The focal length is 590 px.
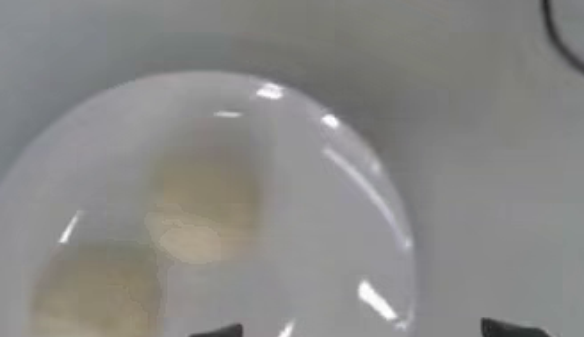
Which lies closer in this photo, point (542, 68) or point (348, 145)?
point (348, 145)

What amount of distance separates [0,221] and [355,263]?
0.251m

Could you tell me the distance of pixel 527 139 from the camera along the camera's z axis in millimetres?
497

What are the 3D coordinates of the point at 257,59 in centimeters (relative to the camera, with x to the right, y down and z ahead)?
(-2.5, -8.0, 44.2)

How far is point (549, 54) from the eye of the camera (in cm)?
49.7

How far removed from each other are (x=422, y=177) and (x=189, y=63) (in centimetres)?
20.3

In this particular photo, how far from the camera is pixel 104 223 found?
0.417 meters

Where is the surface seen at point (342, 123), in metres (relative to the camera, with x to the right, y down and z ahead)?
(0.038, -0.033, 0.438)

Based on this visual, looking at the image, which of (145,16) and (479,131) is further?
(479,131)

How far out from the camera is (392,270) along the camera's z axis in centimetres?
46.6

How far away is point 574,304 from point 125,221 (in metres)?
0.399

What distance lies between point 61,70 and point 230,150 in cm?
12.5

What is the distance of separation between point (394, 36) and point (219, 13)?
5.37 inches

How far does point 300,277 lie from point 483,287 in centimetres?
16.6

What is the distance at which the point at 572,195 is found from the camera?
1.672ft

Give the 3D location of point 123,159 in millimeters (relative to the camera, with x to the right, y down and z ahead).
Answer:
(-115, -6, 415)

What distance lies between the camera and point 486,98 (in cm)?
48.6

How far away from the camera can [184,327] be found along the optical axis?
1.429ft

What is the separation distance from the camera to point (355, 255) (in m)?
0.461

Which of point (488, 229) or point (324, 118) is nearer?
point (324, 118)

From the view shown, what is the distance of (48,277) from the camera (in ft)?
1.346
